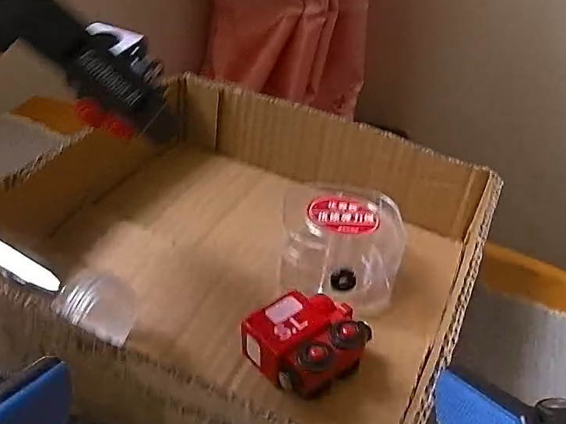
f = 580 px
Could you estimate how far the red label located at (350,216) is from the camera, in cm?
about 34.2 cm

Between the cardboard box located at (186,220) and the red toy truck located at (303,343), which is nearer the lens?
the red toy truck

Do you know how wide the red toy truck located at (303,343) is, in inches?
about 2.2 in

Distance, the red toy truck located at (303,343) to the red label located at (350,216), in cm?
about 9.4 cm

